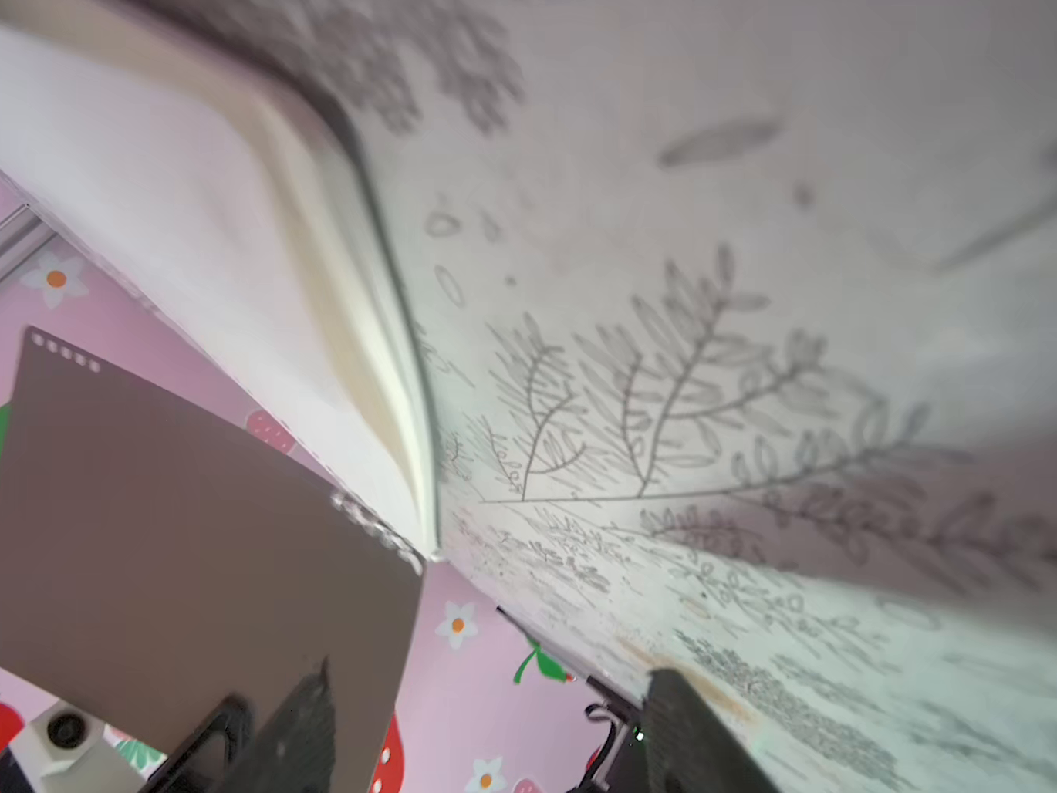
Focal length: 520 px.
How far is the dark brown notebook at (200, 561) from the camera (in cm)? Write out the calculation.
Real span ~ 16.6 cm
Endpoints: (115, 725), (262, 444)
Apparent span = sqrt((262 - 115)**2 + (725 - 444)**2) = 317 px
Distance from the camera = focal length * real span / apparent span = 520 * 16.6 / 317 = 27.2 cm
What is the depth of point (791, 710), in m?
0.140
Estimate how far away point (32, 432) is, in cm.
26.4
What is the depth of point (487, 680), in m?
0.736
